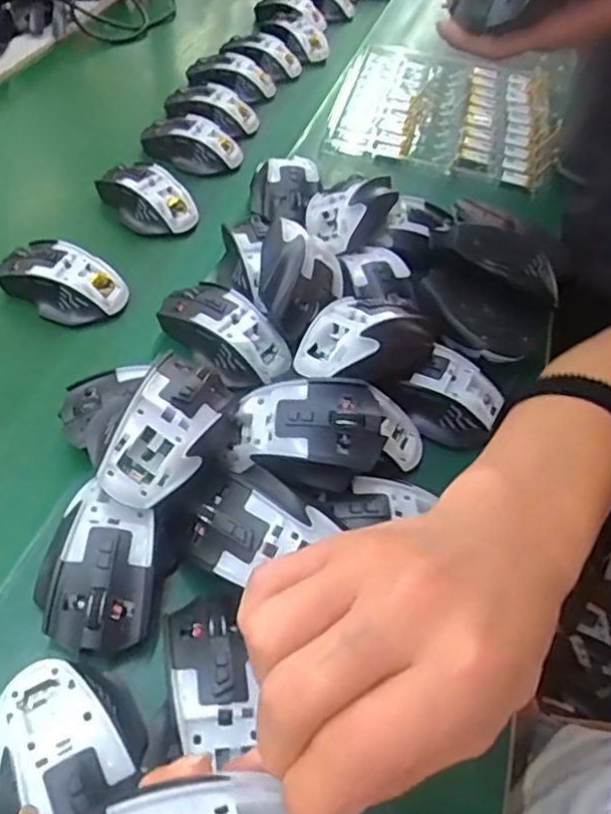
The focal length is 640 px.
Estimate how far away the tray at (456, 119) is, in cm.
81.4
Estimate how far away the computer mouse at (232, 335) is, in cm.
51.3
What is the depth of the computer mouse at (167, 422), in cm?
40.9
